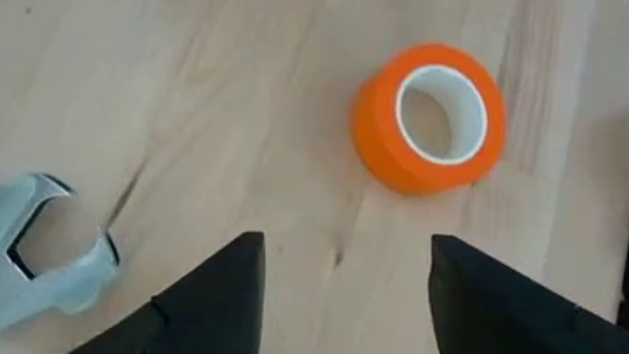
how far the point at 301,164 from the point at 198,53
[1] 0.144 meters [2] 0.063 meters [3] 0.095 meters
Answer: [2]
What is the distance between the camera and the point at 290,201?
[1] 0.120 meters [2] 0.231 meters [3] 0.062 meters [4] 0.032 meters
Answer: [2]
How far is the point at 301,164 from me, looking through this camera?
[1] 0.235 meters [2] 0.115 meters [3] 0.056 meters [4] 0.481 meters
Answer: [1]
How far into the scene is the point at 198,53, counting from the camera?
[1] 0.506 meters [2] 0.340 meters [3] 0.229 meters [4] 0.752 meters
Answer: [3]
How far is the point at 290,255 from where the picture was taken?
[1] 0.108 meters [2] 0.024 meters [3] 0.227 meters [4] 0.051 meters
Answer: [3]
